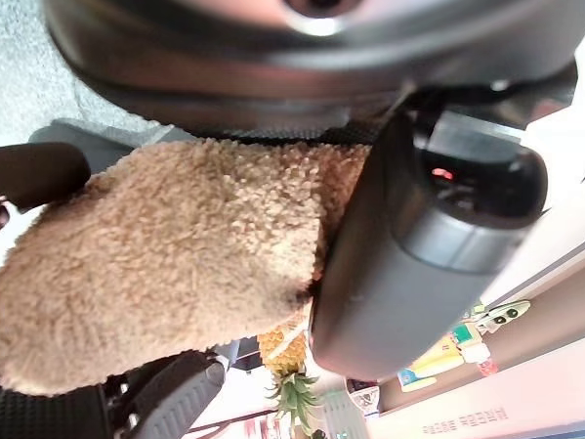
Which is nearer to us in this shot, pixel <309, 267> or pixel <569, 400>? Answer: pixel <309, 267>
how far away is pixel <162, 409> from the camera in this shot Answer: about 5.6 inches
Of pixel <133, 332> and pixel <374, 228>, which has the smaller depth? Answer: pixel <374, 228>
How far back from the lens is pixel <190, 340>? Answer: about 3.8 inches
